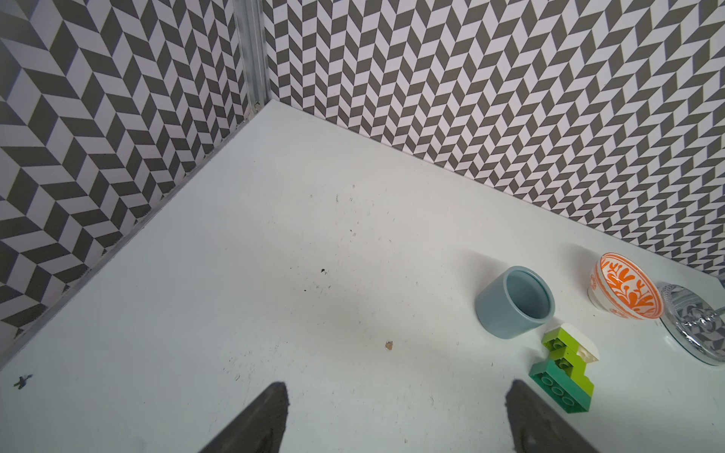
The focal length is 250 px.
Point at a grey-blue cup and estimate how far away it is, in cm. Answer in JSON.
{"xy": [504, 296], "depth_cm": 32.3}
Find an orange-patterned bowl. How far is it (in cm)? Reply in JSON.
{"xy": [615, 279], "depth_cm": 47.0}
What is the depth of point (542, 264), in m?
0.482
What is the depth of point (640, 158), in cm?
48.5
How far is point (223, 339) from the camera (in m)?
0.276
